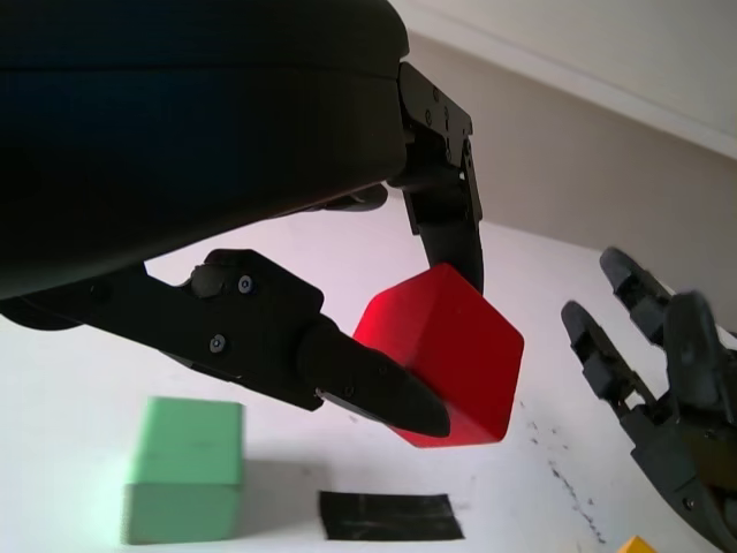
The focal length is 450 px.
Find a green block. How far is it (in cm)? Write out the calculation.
Pixel: (183, 466)
Endpoints: (131, 469), (242, 477)
Size in the image = √((242 − 131)² + (477 − 469)²) = 111 px
Physical size ≈ 4.3 cm
Distance = focal length × physical size / size in the image = 450 × 4.3 / 111 = 17.4 cm
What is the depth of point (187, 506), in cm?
18.7
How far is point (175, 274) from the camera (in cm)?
33.0
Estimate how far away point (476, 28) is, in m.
0.51
